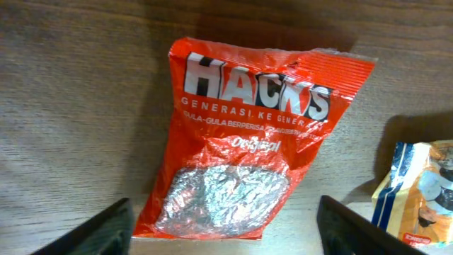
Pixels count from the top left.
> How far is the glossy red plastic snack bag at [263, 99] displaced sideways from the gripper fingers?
right 1.9 centimeters
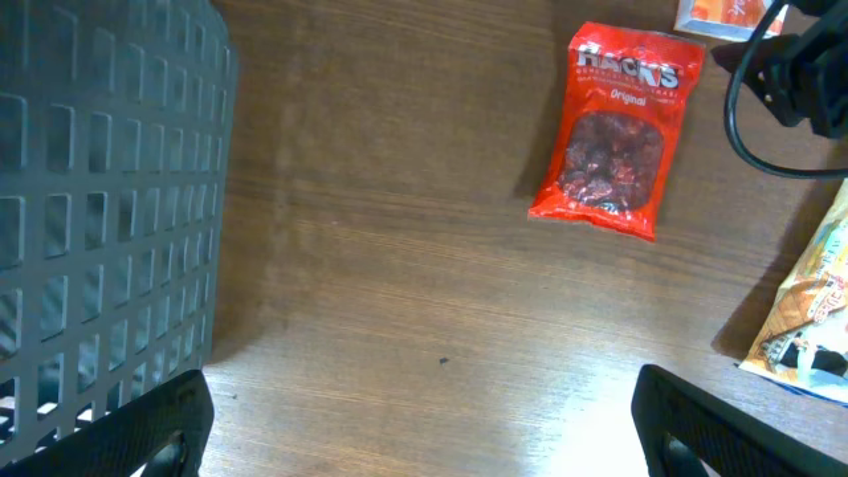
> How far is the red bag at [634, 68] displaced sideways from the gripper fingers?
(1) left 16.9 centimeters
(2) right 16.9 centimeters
(2) right 16.9 centimeters
